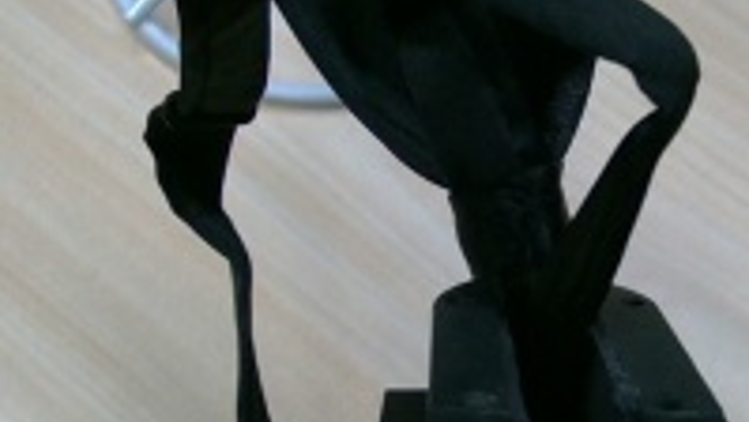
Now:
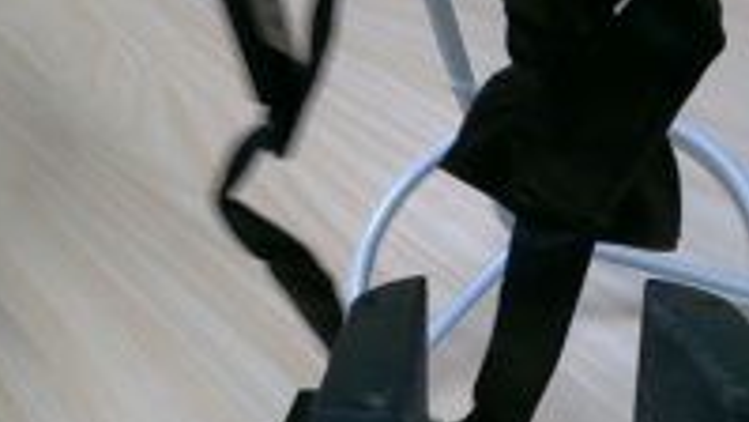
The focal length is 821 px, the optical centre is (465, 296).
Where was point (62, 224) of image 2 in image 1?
out of view
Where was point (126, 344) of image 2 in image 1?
out of view
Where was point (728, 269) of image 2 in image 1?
out of view
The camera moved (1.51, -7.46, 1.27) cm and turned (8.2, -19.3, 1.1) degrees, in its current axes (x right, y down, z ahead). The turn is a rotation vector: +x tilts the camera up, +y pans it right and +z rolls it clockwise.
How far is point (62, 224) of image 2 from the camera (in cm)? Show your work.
In image 1: out of view, so can't triangulate
Depth: about 32.8 cm
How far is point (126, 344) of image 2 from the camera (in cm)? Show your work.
In image 1: out of view, so can't triangulate
Depth: about 29.3 cm
